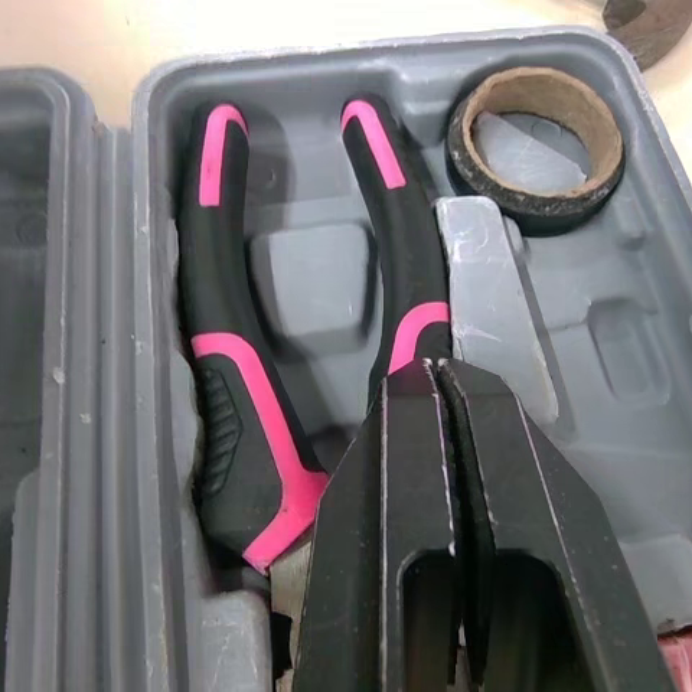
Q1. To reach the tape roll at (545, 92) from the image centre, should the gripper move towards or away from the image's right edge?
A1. towards

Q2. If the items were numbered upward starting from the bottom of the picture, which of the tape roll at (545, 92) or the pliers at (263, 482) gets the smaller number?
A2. the pliers

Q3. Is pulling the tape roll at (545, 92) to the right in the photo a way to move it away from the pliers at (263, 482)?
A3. yes

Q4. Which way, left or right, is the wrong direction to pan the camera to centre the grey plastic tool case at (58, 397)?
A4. right

